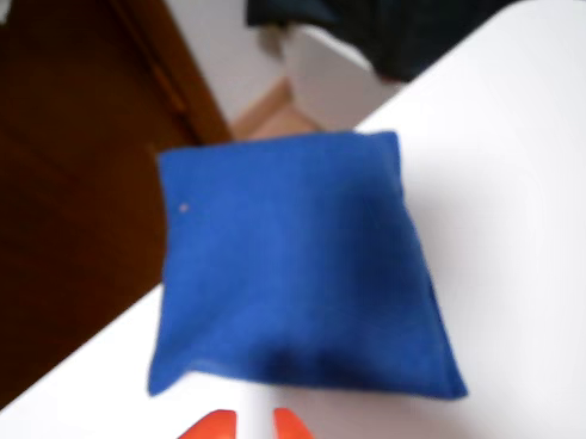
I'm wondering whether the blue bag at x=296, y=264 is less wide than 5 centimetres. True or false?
false
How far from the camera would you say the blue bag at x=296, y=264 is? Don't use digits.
fourteen centimetres
